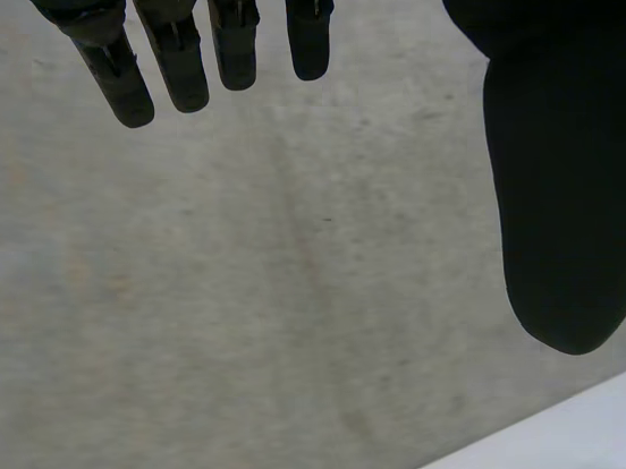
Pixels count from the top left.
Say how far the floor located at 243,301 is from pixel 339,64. 43.2 cm
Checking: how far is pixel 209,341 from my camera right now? 65.0 cm
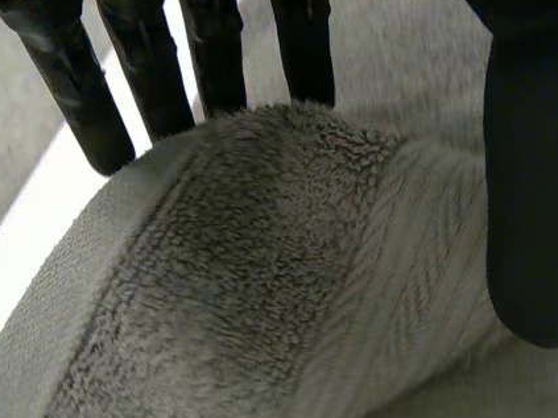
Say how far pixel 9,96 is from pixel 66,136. 7.7 cm
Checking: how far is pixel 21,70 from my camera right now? 65.9 cm
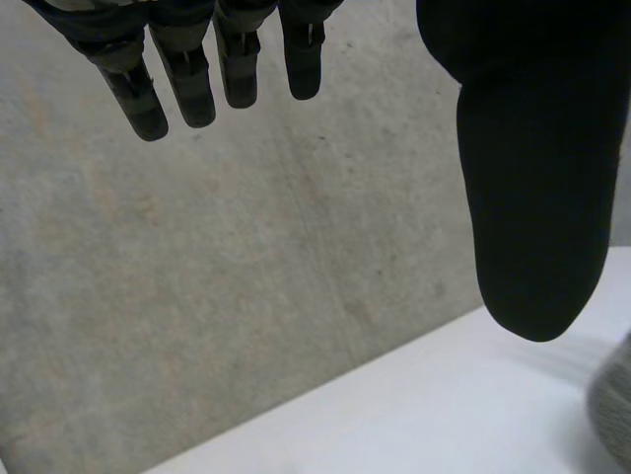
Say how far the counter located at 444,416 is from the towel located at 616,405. 26.4 cm
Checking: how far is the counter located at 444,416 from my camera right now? 54.2 cm
